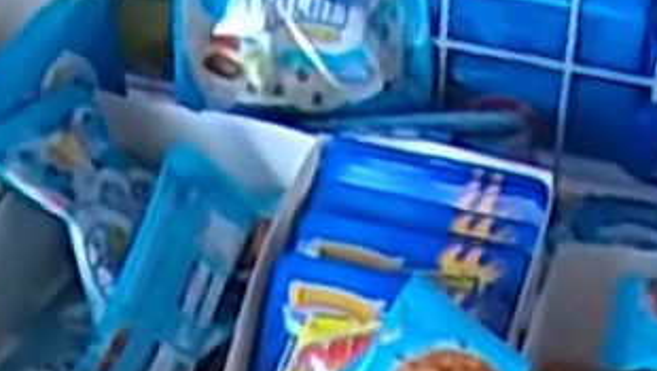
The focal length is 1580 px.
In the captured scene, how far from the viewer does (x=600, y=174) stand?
79.7cm

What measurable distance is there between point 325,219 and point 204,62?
5.03 inches

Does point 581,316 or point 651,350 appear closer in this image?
point 651,350

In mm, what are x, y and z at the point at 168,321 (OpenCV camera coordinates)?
(-67, 57, 658)

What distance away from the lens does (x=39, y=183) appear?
66.2cm

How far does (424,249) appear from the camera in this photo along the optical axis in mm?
608

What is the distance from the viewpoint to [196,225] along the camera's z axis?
0.681 meters

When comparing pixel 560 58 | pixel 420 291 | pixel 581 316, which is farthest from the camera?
pixel 560 58

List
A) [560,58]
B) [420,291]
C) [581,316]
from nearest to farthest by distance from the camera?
[420,291] < [581,316] < [560,58]

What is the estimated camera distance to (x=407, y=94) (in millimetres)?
780

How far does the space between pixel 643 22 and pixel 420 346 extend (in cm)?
25.8

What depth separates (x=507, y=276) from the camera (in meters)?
0.590

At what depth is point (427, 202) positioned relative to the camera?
616 mm

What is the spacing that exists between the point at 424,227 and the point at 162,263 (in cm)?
11.9

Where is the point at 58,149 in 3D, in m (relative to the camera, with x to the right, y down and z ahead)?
(-0.118, -0.016, 0.685)

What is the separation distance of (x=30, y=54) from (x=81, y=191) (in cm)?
6.9

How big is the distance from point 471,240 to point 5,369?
0.223 metres

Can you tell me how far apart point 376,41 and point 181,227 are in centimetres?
14.2

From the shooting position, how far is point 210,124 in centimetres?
71.5

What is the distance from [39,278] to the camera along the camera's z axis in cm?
72.0

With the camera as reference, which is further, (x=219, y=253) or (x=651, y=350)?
(x=219, y=253)

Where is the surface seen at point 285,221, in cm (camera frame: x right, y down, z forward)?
(-1.7, 1.4, 62.0)

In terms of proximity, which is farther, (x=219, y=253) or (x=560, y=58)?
(x=560, y=58)
